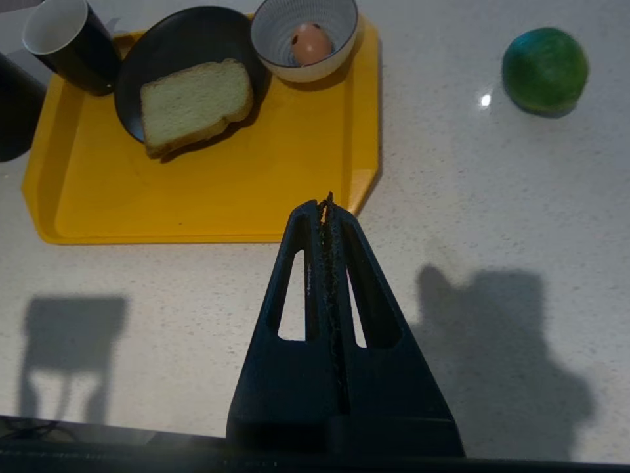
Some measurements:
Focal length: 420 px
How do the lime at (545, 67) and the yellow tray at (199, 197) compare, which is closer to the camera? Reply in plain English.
Depth-wise, of the lime at (545, 67) and the yellow tray at (199, 197), the nearer is the lime.
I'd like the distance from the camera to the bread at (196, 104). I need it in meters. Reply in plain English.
The camera is separated from the bread at (196, 104) by 0.475 meters.
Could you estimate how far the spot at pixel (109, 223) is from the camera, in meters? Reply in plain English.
The distance from the camera to the spot at pixel (109, 223) is 0.487 meters.
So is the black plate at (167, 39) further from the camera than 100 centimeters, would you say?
no
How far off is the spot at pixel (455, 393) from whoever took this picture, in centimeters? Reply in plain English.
In camera coordinates, the spot at pixel (455, 393) has a depth of 37.2 centimeters.
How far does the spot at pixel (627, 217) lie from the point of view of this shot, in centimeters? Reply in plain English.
In camera coordinates, the spot at pixel (627, 217) has a depth of 39.5 centimeters.
